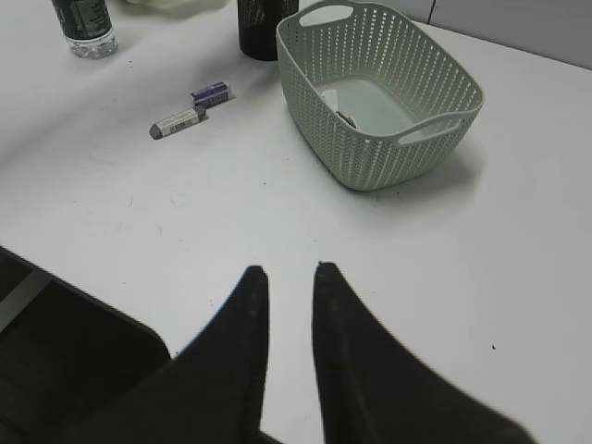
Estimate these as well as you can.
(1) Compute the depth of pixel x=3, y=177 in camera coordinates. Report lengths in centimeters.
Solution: 44.9 centimeters.
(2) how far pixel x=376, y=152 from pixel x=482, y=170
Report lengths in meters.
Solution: 0.158 meters.
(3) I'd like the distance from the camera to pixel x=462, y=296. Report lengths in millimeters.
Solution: 382 millimeters.
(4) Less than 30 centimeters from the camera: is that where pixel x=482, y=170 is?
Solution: Nope.
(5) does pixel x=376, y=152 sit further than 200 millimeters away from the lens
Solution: Yep.
